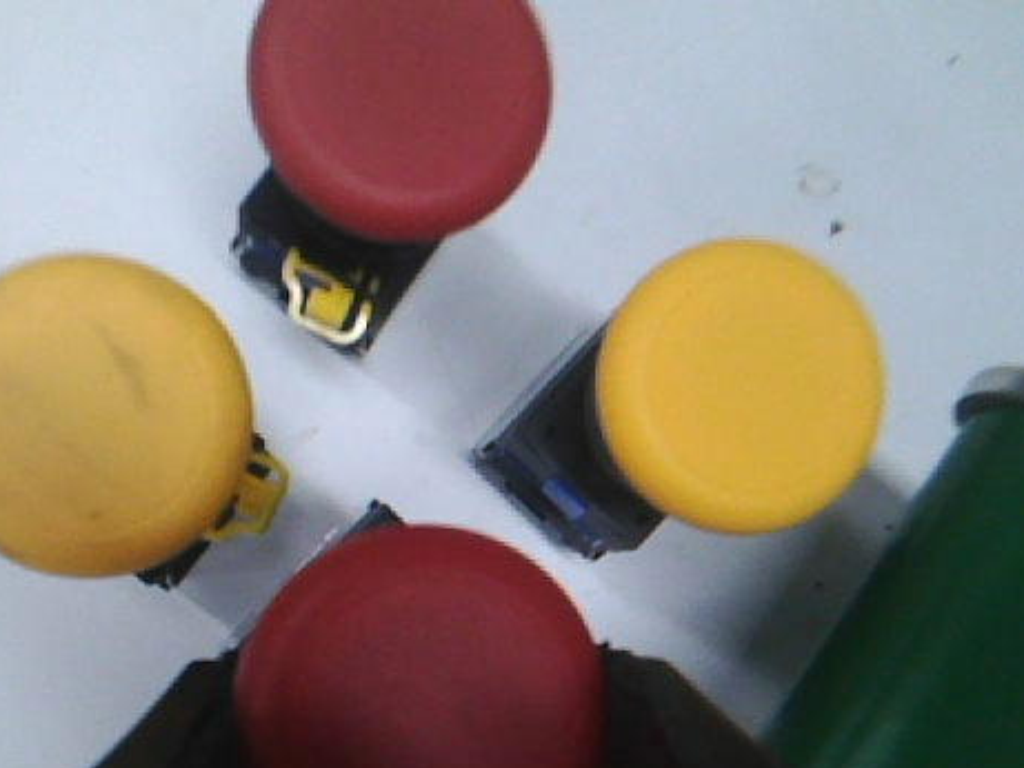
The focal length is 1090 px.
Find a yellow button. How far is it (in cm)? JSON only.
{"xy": [738, 360], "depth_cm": 14.0}
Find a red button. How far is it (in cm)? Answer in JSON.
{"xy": [423, 671], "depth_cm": 11.6}
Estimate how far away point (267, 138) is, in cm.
13.5
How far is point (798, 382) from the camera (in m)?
0.141
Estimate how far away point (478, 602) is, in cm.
11.8
